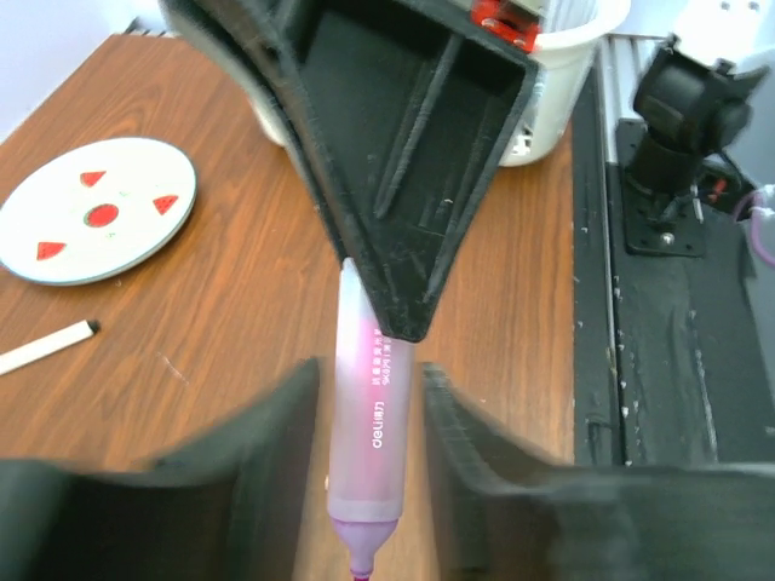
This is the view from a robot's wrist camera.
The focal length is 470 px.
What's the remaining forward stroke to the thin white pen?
Approx. 163 mm.

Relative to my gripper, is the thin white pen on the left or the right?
Left, no doubt.

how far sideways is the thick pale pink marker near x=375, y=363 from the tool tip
Just about 3 mm right.

